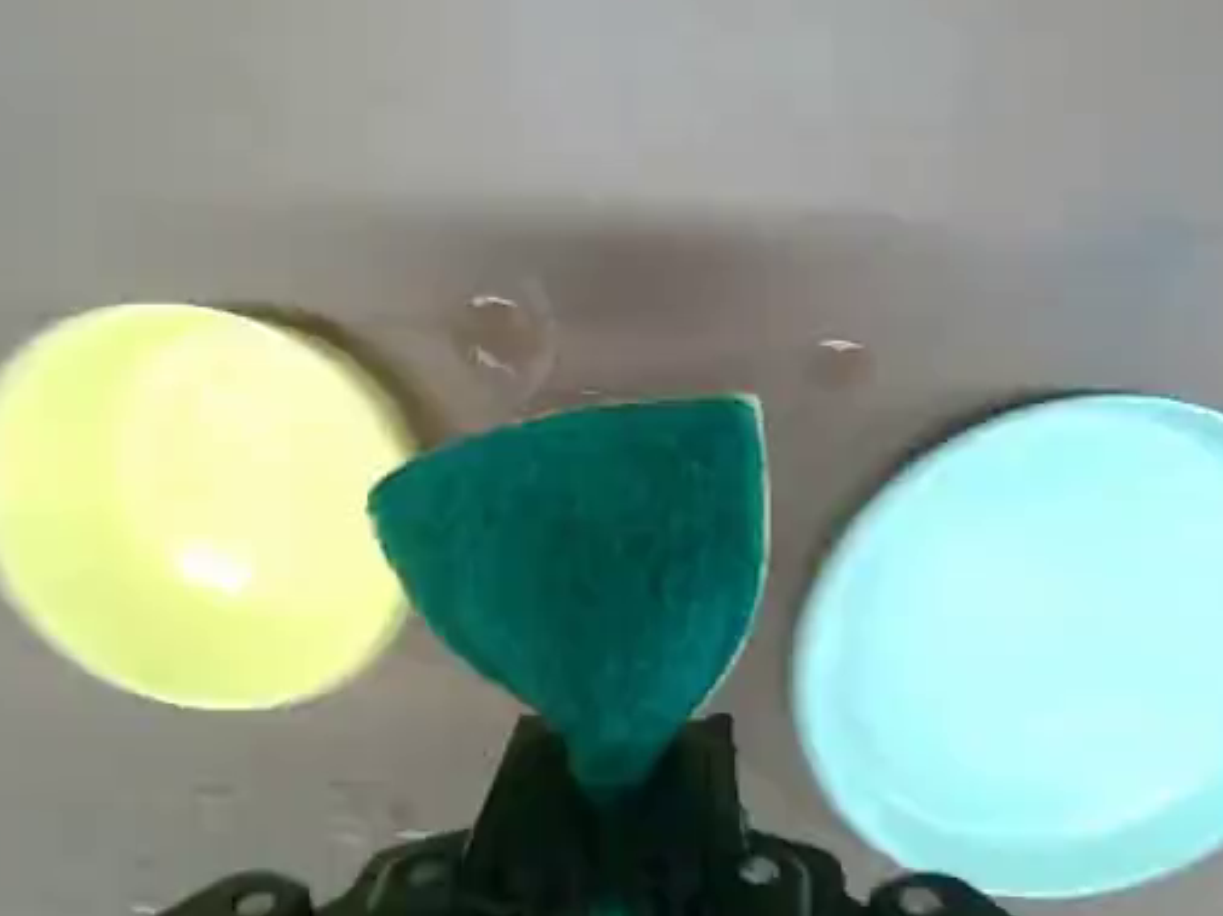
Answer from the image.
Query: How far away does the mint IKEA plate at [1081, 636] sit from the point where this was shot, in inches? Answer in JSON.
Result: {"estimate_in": 12.5}
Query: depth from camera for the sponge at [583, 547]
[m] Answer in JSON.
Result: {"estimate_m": 0.126}
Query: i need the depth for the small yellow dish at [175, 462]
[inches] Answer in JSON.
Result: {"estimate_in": 11.4}
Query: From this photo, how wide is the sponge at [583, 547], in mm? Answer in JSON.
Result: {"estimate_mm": 46}
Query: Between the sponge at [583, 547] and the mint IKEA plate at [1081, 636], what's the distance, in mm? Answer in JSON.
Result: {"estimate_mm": 248}
